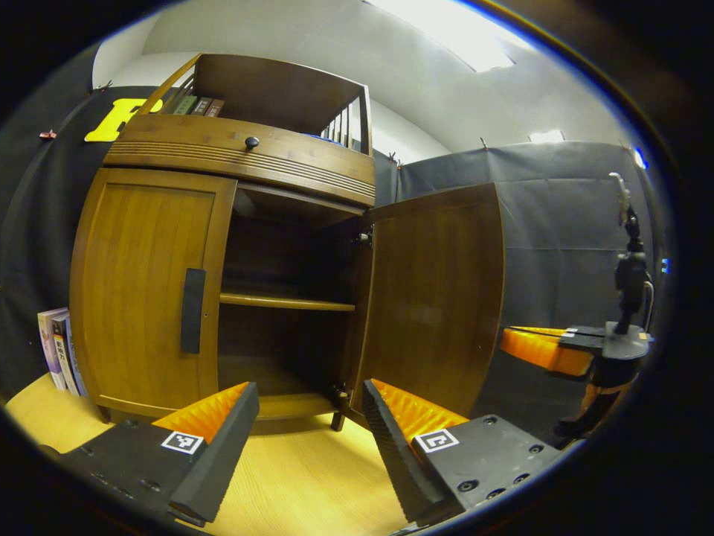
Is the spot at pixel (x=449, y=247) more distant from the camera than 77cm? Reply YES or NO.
NO
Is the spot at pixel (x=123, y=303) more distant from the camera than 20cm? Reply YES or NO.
YES
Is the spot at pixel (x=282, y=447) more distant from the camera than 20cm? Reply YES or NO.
YES
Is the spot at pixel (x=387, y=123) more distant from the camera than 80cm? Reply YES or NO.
YES
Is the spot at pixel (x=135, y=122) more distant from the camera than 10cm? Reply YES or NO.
YES
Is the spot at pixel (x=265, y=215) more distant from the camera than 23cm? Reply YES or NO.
YES
